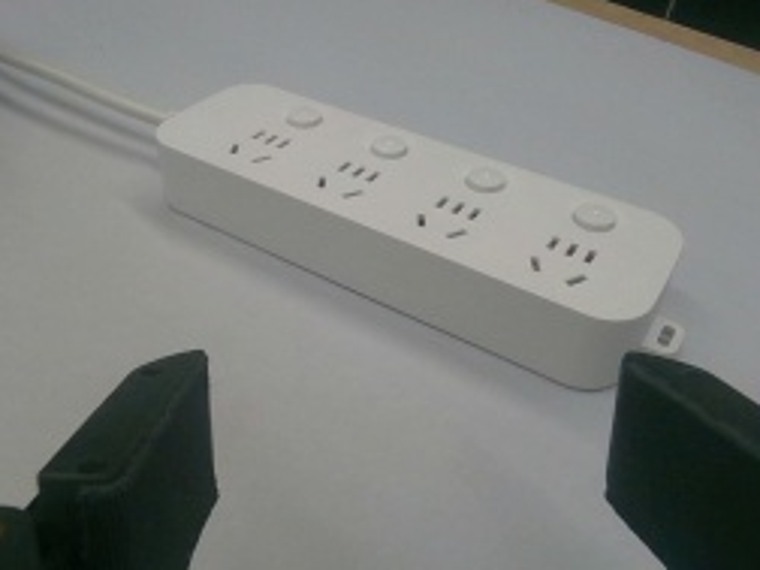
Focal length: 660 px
- How long is it, the power strip located at [426, 224]?
- It's 19.1 centimetres long.
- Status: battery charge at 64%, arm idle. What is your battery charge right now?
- My battery charge is at 64%.
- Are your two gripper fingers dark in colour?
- Yes, both of my gripper fingers are dark.
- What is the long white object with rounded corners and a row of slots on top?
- A power strip
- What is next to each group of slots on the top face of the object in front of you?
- A round white button
